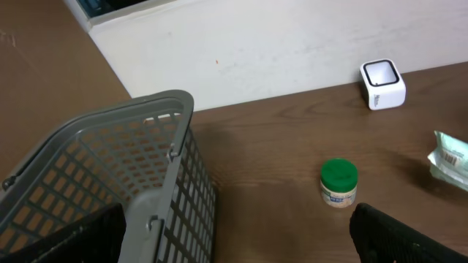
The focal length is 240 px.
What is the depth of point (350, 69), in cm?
72.8
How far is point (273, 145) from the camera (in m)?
0.650
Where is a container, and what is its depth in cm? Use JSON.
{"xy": [338, 178], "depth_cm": 43.7}
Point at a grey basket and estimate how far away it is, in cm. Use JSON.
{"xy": [121, 157], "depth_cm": 52.9}
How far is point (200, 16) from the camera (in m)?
0.650
